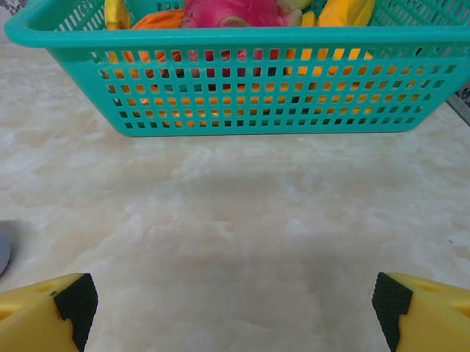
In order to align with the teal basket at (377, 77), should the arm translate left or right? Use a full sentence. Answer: From the hand's current position, the teal basket at (377, 77) is to the right.
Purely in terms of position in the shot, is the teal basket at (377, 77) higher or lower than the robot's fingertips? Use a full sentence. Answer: In the shot, the teal basket at (377, 77) appears higher than the robot's fingertips.
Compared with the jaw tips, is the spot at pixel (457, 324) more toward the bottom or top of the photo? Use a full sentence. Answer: The spot at pixel (457, 324) is nearer the bottom of the photo than the jaw tips.
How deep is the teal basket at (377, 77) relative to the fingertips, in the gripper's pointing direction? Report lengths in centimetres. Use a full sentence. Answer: In the pointing direction, the distance still to close between the jaws and the teal basket at (377, 77) is 14.7cm.
